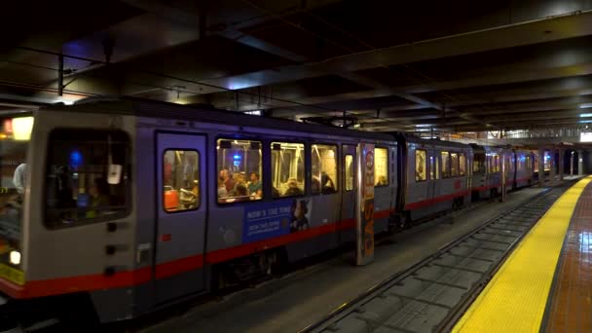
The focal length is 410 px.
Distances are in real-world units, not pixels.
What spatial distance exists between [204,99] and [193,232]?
15.1 meters

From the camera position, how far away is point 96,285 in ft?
14.6

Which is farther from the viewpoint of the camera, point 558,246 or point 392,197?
point 392,197

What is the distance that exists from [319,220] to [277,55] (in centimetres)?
517

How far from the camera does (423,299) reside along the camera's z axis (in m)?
6.09

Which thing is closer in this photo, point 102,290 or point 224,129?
point 102,290

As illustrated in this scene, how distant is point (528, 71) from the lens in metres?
12.2

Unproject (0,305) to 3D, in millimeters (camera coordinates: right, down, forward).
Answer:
(-3397, 1595, 4672)

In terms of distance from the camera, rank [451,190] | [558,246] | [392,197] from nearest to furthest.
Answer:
[558,246] < [392,197] < [451,190]

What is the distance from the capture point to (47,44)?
10.2 metres

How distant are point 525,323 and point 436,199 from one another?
9.12m

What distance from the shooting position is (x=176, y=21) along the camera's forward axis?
28.3 feet

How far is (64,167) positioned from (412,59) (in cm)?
876

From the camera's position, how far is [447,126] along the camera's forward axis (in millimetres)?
29562

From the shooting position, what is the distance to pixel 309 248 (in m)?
7.53

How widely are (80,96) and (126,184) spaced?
13616 mm

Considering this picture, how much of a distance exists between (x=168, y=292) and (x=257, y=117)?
286cm

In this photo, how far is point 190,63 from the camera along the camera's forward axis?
12539 millimetres

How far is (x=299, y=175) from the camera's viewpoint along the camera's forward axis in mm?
7258

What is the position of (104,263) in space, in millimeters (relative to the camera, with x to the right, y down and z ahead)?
(-2115, 1071, 4492)

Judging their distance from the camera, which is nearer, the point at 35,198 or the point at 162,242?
the point at 35,198

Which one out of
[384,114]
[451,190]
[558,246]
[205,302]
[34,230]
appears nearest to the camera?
[34,230]

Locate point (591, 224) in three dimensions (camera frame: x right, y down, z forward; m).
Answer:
(9.00, 1.77, 12.38)
